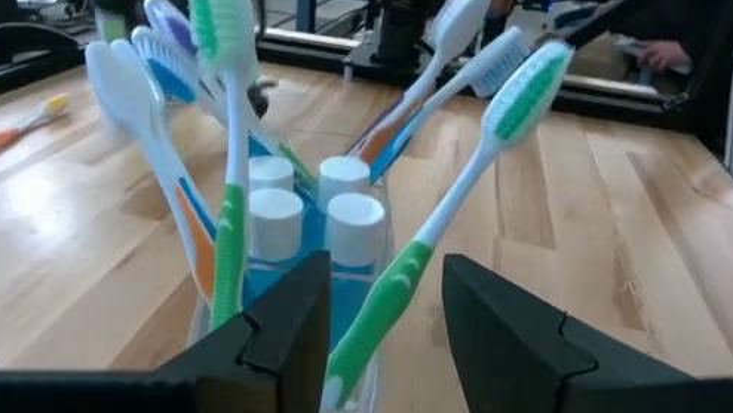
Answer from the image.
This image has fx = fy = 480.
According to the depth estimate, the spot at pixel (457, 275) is 9.5 centimeters from the camera.
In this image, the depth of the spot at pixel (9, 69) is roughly 49.2 centimeters.
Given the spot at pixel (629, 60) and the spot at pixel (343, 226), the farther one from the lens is the spot at pixel (629, 60).
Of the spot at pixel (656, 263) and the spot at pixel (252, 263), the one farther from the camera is the spot at pixel (656, 263).
